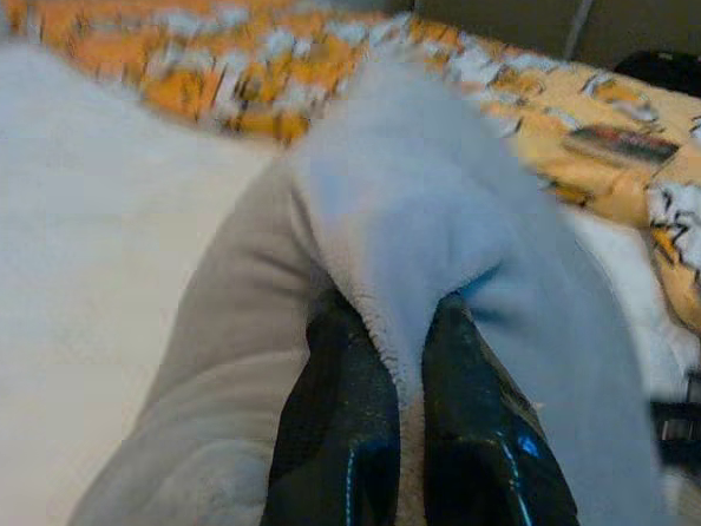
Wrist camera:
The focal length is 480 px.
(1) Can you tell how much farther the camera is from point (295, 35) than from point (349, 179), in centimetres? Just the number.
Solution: 94.4
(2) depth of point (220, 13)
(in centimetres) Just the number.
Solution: 112.9
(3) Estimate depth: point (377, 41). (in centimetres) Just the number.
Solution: 106.9
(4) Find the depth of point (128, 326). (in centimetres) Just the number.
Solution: 40.0
